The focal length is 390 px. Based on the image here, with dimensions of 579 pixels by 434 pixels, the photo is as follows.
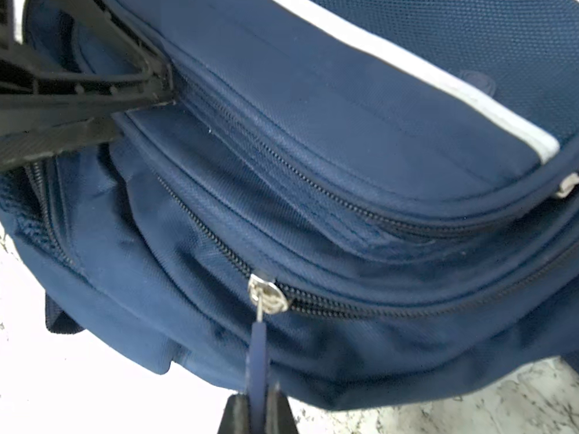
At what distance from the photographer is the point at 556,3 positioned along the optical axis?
0.490 ft

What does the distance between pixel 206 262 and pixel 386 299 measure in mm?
66

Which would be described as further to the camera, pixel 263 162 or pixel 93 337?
pixel 93 337

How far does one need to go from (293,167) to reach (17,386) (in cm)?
18.0

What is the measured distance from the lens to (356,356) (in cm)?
15.5

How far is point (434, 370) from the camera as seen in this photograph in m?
0.164

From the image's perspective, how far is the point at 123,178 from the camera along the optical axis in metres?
0.154

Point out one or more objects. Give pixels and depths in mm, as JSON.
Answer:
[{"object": "silver zipper slider", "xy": [267, 294], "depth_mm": 136}]

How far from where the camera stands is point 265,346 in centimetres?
9.8

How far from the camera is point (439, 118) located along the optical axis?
132 millimetres

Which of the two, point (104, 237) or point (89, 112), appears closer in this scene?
point (89, 112)

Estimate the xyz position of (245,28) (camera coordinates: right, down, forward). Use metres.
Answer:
(-0.017, -0.067, 0.146)

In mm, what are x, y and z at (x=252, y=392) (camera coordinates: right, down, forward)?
(-9, 37, 89)

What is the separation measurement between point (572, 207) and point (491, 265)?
35mm

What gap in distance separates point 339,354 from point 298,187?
6.5 centimetres

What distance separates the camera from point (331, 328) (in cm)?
15.0

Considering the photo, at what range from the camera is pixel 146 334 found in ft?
0.543

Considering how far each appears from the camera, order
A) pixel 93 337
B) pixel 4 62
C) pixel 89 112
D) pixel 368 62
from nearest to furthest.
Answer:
pixel 4 62 → pixel 89 112 → pixel 368 62 → pixel 93 337
